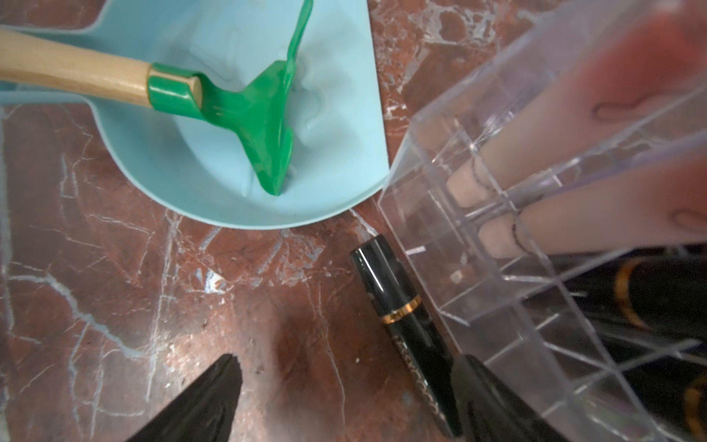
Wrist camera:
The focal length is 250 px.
TCP correction for the blue dustpan ... Left 8.4 cm / up 5.8 cm.
forward reach from fingertips to the blue dustpan ... 6.4 cm.
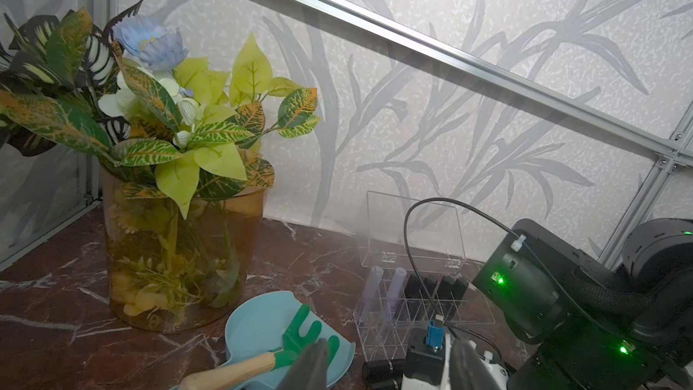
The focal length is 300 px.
forward reach from fingertips to the amber vase ... 19.7 cm.
